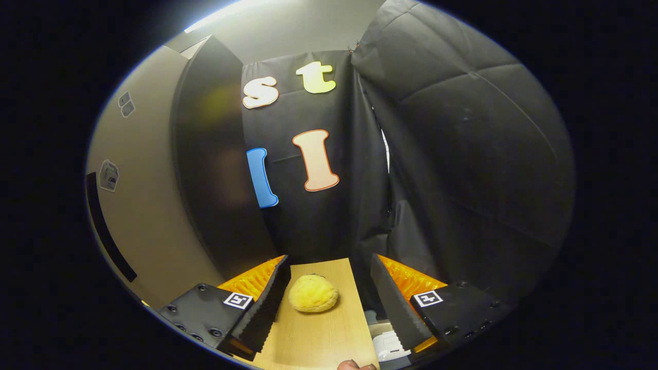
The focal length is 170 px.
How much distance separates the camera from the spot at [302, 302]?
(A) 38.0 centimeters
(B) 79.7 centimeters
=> (A) 38.0 centimeters
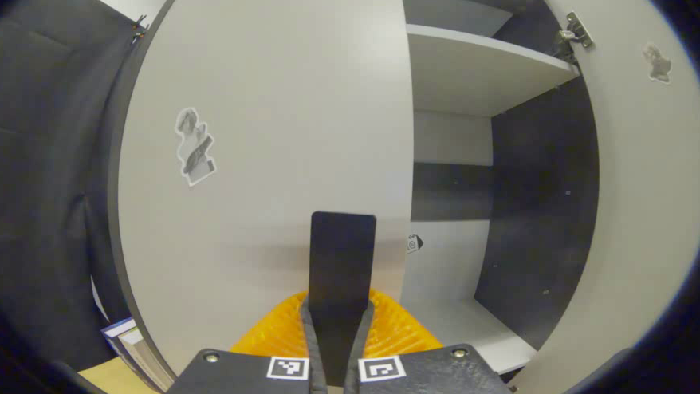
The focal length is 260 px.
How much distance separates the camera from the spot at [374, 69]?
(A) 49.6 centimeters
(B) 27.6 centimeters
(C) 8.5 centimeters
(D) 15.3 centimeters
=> (D) 15.3 centimeters
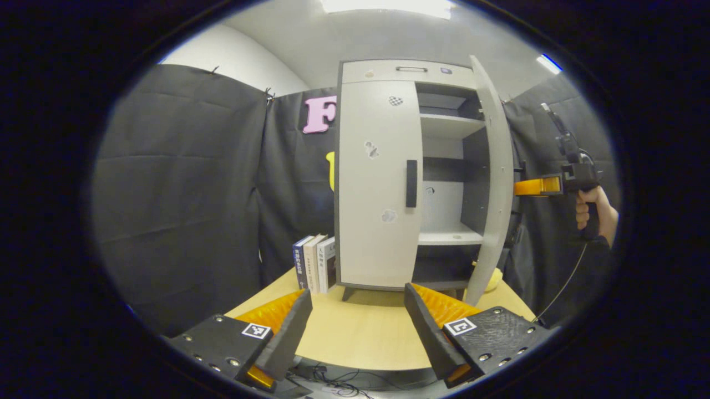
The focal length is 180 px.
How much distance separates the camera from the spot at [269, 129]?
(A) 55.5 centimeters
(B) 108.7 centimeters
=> (B) 108.7 centimeters
